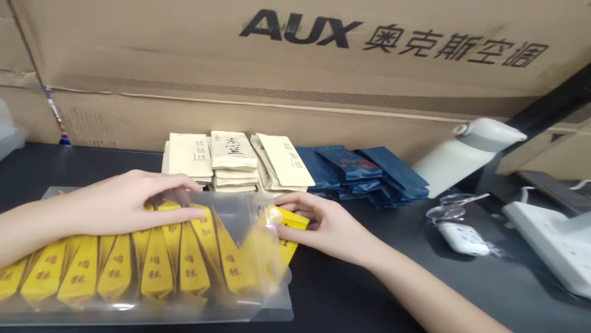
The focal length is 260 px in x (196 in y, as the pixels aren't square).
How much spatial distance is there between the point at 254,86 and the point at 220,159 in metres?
0.15

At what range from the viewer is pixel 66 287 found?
152 mm

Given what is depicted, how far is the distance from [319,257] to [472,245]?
23.4cm

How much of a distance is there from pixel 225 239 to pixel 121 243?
0.10m

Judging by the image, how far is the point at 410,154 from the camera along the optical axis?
0.54 metres

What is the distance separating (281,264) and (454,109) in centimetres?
41.6

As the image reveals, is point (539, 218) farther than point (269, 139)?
Yes

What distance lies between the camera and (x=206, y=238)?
231mm

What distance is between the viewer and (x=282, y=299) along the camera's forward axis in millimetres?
220

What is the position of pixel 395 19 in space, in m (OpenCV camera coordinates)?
(0.102, -0.212, 0.324)

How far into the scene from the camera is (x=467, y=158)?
455mm

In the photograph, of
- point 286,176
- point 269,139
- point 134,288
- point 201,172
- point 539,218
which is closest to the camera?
point 134,288

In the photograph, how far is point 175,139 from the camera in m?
0.35

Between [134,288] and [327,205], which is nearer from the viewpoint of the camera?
[134,288]

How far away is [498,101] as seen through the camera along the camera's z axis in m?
0.49

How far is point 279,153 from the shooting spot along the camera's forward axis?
373 millimetres

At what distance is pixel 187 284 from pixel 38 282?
0.366 feet

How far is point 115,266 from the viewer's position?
178mm

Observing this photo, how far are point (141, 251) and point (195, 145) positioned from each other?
20.5cm

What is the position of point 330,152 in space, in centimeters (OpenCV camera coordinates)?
(5.0, -2.9, 44.8)

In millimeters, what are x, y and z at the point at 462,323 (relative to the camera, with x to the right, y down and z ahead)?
(130, 170, 257)

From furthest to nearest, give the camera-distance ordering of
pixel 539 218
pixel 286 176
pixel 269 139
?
pixel 539 218 > pixel 269 139 > pixel 286 176
